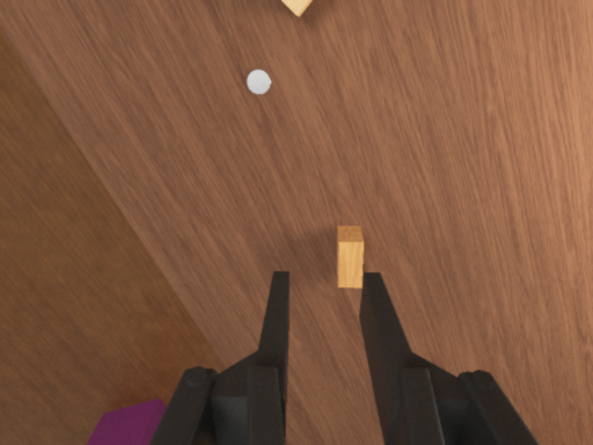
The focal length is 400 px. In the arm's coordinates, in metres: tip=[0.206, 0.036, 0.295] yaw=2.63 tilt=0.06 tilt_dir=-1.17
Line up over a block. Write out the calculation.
Block: at (350, 256)
Going straight down, the gripper lands at: (322, 109)
Gap right in the image ≈ 0.041 m
Gap up in the image ≈ -0.164 m
Image right, in the arm's axes = (cos(yaw), sin(yaw)) = (cos(2.63), sin(2.63)) = (-0.872, 0.490)
Image up, in the arm's axes = (-sin(yaw), cos(yaw)) = (-0.490, -0.872)
Move = gap right × image right + gap up × image up = 0.041 × (-0.872, 0.490) + (-0.164) × (-0.490, -0.872) = (0.045, 0.163) m
New position = tip + move = (0.206, 0.036) + (0.045, 0.163) = (0.251, 0.199) m
Distance to move = √(0.045² + 0.163²) = 0.169 m
Lined up before the move (within 0.02 m)? 0.169 ≥ 0.02, so no
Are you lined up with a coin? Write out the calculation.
Coin: at (258, 81)
Going straight down, the gripper lands at: (322, 109)
Gap right in the image ≈ -0.071 m
Gap up in the image ≈ 0.028 m
Image right, in the arm's axes = (cos(yaw), sin(yaw)) = (cos(2.63), sin(2.63)) = (-0.872, 0.490)
Image up, in the arm's axes = (-sin(yaw), cos(yaw)) = (-0.490, -0.872)
Move = gap right × image right + gap up × image up = -0.071 × (-0.872, 0.490) + 0.028 × (-0.490, -0.872) = (0.048, -0.059) m
New position = tip + move = (0.206, 0.036) + (0.048, -0.059) = (0.254, -0.023) m
Distance to move = √(0.048² + (-0.059)²) = 0.076 m
Lined up (within 0.02 m)? 0.076 ≥ 0.02, so no
